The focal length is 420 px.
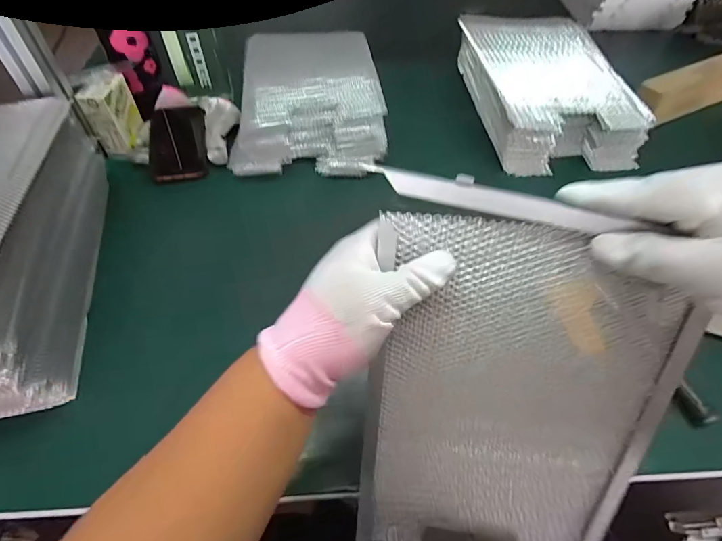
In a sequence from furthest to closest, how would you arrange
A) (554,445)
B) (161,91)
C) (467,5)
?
(467,5) > (161,91) > (554,445)

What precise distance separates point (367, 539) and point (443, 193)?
34.0cm

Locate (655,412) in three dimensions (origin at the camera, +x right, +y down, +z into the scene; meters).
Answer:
(0.202, 0.098, 0.289)

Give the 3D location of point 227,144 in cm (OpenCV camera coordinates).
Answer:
(-21.0, -19.9, 65.8)

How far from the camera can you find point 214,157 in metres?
0.640

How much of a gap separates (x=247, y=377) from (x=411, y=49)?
1.121 meters

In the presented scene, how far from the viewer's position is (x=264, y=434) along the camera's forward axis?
0.263 m

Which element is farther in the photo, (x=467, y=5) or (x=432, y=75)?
(x=467, y=5)

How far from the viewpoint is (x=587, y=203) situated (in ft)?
0.772

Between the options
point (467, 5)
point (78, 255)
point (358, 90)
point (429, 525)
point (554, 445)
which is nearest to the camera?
point (554, 445)

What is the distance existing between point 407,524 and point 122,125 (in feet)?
2.088

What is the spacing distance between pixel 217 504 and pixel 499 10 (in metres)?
2.285

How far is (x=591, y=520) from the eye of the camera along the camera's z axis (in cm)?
35.1

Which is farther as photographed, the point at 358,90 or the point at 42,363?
the point at 358,90

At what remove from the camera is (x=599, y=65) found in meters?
0.689

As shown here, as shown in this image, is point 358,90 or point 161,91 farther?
point 161,91

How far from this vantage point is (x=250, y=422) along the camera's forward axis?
26.1cm

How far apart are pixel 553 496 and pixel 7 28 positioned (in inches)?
29.07

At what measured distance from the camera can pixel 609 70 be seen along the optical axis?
0.678 m

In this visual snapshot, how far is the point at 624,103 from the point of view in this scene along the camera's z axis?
2.004 feet

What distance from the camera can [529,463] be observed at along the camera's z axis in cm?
33.6

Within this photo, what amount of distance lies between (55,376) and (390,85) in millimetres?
1045

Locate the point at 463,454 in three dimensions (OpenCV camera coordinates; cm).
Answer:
(8.3, 14.8, 33.9)
